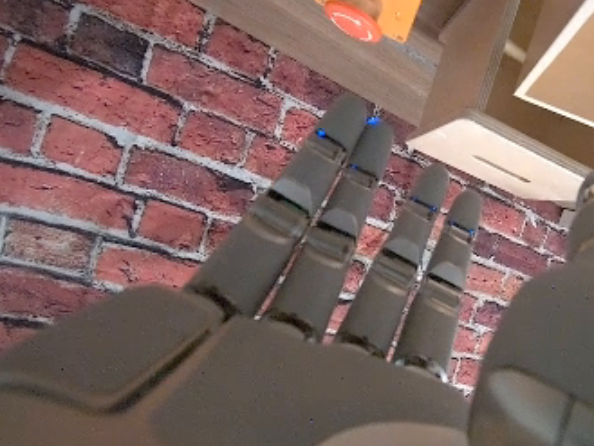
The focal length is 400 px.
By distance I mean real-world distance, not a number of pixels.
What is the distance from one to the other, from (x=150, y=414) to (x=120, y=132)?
0.670m

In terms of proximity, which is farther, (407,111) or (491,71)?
(407,111)

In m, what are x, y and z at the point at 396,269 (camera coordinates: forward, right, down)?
(0.119, 0.031, 0.013)

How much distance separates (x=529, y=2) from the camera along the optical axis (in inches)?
9.69

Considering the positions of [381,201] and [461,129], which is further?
[381,201]

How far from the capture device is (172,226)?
71.1 cm

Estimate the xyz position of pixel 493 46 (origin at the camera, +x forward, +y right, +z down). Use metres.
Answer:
(0.244, 0.128, -0.108)

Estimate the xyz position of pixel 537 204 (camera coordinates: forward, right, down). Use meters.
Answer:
(0.858, 0.575, -0.044)

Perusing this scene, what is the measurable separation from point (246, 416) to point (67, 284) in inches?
27.97

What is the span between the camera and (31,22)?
64.1 cm

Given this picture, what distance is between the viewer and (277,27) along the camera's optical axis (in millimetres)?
593

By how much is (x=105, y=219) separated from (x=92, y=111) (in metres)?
0.142

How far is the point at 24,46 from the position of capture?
64.2 cm

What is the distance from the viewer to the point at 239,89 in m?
0.692

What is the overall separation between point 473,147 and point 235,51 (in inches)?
19.06

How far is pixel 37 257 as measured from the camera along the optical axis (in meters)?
0.686

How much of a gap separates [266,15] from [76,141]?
1.027ft

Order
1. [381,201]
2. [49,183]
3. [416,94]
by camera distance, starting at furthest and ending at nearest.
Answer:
[381,201] → [49,183] → [416,94]

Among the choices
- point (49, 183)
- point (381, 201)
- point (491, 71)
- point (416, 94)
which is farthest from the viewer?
point (381, 201)

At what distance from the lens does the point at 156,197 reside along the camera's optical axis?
0.702m

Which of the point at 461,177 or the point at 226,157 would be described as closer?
the point at 226,157

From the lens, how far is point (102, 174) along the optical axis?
0.684 meters

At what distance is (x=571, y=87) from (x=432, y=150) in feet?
0.489
